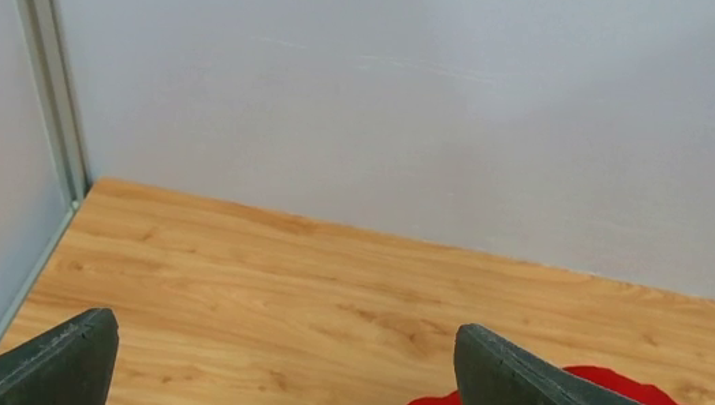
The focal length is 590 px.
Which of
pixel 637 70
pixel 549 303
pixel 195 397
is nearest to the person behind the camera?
pixel 195 397

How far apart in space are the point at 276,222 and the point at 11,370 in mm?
655

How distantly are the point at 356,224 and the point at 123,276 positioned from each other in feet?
0.97

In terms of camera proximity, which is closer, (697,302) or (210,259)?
(210,259)

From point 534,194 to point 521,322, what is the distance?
5.87 inches

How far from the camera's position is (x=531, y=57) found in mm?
599

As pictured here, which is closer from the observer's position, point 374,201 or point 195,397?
point 195,397

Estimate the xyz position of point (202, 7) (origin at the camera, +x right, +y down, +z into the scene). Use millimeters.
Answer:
(-155, -193, 588)

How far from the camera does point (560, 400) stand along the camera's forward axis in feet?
0.31

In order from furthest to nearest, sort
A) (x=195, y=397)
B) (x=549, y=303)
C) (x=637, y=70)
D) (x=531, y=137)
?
(x=549, y=303) → (x=531, y=137) → (x=637, y=70) → (x=195, y=397)

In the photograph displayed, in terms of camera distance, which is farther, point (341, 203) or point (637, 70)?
point (341, 203)

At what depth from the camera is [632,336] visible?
71.9 cm

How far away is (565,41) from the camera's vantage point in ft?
1.92

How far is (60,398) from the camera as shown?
0.343 ft

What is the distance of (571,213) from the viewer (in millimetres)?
718

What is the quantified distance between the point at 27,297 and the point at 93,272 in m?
0.07

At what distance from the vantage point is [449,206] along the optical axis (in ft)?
2.39

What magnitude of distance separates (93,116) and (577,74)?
0.53m

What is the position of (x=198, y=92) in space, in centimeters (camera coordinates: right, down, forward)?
(-17.8, -12.2, 65.1)

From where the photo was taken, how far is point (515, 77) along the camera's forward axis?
0.61 meters

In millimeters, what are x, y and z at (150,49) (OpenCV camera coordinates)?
(-221, -163, 622)

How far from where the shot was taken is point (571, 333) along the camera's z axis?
0.71 metres

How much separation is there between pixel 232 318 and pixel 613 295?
1.550 ft
